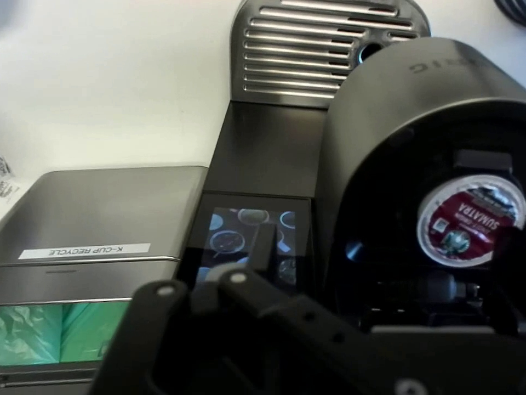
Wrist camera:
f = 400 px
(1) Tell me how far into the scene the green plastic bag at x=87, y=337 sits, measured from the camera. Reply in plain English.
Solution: The scene depth at the green plastic bag at x=87, y=337 is 42.9 centimeters.
